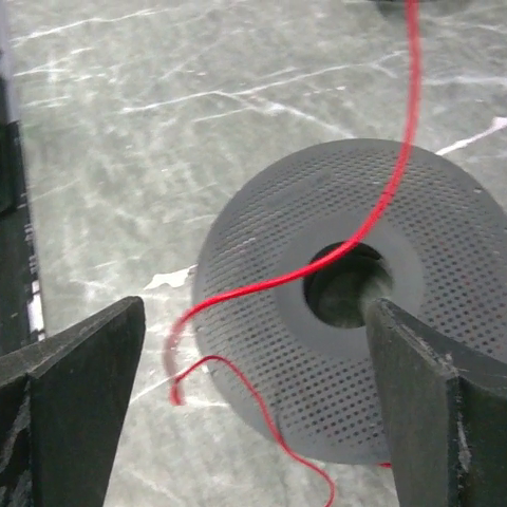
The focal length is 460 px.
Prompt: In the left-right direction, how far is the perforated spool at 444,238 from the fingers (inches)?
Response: 4.1 in to the right to line up with the perforated spool at 444,238.

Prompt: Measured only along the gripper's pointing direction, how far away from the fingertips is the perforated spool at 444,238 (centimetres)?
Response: About 9.7 cm along the axis.

